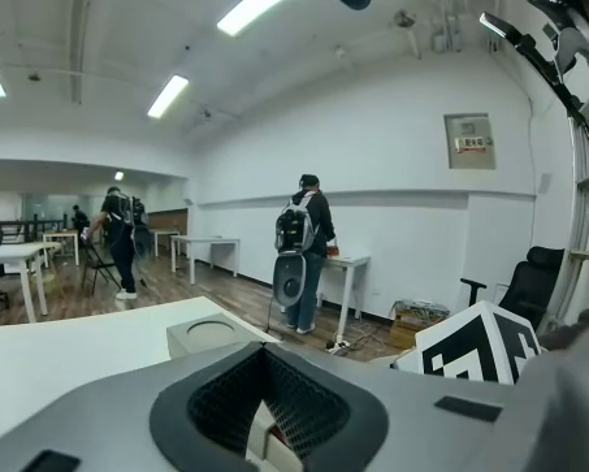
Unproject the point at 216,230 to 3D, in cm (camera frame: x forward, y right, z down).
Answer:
(385.1, -160.0, -11.9)

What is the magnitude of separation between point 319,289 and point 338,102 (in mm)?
2399

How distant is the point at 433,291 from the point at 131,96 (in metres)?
5.29

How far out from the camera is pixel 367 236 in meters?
2.22

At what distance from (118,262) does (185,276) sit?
135.2 centimetres

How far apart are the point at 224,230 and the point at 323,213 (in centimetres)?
251.0

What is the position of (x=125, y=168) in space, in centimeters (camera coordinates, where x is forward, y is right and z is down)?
(295.6, -328.7, -142.1)

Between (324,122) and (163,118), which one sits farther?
(163,118)

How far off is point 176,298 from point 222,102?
3.27 meters

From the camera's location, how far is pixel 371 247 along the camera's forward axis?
2.20 meters

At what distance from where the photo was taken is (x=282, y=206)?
9.357ft

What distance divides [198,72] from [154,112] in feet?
3.02

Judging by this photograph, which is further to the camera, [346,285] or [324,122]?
[324,122]

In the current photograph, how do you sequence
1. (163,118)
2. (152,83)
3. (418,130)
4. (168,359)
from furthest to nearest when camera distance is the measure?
(163,118)
(152,83)
(418,130)
(168,359)

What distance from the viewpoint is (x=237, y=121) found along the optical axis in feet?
10.79

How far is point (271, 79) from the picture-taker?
97.04 inches

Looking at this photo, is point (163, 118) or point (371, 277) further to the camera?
point (163, 118)

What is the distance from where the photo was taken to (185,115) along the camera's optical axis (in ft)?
10.62

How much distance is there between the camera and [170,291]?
235.3 centimetres

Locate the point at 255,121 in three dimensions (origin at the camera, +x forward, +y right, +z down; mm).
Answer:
(3029, -601, -1937)

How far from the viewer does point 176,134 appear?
3701 mm

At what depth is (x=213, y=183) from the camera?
12.274 feet

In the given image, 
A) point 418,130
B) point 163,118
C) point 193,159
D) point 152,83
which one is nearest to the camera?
point 418,130
